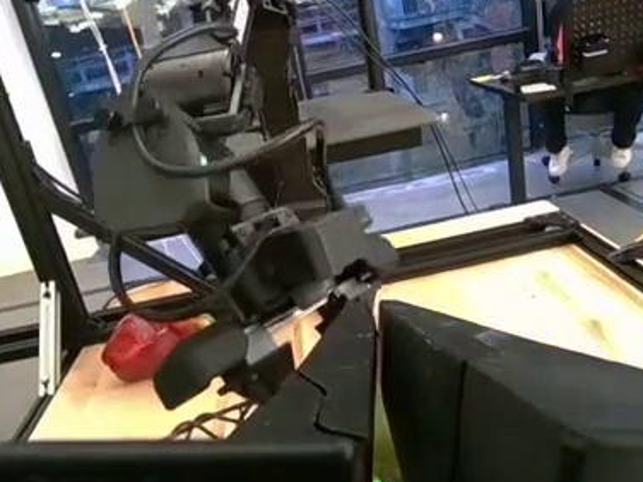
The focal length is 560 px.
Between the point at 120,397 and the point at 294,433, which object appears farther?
the point at 120,397

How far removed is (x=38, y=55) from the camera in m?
3.390

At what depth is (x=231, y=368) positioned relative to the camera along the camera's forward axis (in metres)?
0.316

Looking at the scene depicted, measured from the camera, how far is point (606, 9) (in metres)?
2.052

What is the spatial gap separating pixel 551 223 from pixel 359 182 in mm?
2825

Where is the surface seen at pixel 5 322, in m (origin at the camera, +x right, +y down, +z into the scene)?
(-1.654, 0.425, 2.897)

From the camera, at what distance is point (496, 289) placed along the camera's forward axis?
706mm

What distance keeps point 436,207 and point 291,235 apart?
2.976 metres

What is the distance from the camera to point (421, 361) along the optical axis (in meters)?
0.081

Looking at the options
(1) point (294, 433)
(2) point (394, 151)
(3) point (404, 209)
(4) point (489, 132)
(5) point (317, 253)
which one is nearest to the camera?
(1) point (294, 433)

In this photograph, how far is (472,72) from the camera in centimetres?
356.4

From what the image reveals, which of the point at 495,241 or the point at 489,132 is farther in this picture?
the point at 489,132

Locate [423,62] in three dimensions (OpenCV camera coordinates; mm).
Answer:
(656, -1151, 3522)

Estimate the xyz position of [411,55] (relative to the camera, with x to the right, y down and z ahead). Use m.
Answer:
(0.574, -1.184, 3.489)

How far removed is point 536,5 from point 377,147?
2924mm

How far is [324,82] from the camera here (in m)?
3.233

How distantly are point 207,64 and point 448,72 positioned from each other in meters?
3.523

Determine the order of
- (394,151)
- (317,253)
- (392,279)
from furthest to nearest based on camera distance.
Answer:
(394,151)
(392,279)
(317,253)

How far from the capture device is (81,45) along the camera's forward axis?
3.395 meters

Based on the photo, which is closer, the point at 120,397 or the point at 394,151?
the point at 120,397

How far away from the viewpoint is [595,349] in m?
0.562

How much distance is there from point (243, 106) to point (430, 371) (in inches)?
9.69

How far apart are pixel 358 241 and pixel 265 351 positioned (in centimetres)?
8.3
